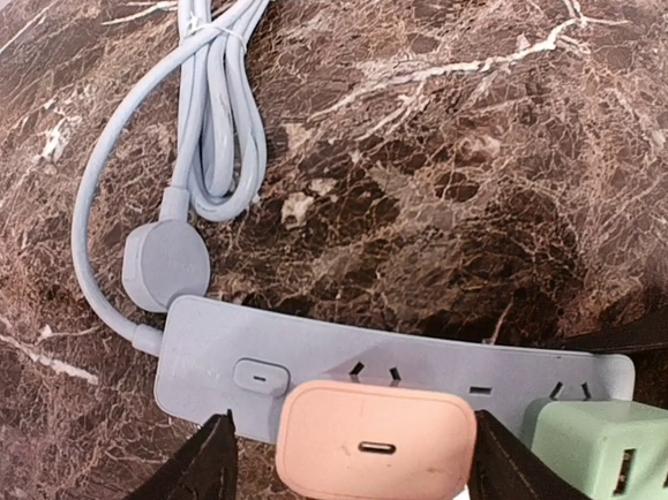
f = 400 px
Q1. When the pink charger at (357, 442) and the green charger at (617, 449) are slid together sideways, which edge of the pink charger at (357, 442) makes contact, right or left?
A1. right

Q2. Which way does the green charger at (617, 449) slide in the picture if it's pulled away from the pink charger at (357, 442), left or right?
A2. right

